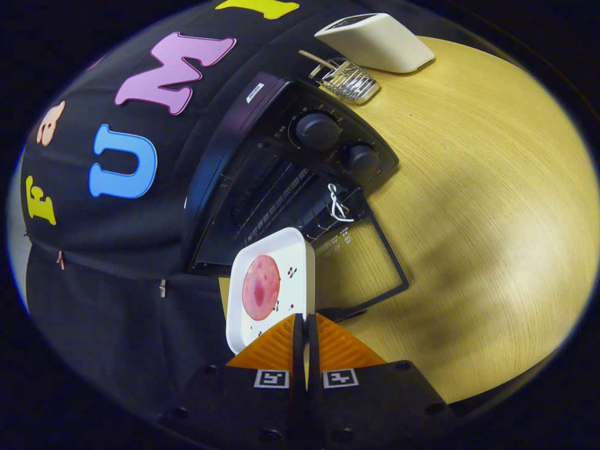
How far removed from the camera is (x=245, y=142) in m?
0.153

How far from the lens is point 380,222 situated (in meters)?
0.254

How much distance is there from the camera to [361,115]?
32.0 cm

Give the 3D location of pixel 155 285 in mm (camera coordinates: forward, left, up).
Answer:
(799, 729, -334)

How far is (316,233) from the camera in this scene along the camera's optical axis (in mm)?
293

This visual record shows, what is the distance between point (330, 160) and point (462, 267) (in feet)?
0.615

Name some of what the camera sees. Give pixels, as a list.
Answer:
- white tray (297,250)
- toaster oven (277,162)

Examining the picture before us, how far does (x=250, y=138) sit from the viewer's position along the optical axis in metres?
0.151

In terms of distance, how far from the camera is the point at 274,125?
0.482 feet

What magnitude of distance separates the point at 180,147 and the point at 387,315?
0.773 m

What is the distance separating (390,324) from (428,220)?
0.495 ft

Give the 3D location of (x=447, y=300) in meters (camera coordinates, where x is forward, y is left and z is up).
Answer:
(0.162, -0.157, -0.091)

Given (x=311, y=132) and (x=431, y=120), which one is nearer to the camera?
(x=311, y=132)

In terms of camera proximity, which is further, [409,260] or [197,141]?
[197,141]

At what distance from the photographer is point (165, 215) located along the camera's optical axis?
2.376 feet

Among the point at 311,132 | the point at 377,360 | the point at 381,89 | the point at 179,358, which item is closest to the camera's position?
the point at 377,360

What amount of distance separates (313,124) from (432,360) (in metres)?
0.303

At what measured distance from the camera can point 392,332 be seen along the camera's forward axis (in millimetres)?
199
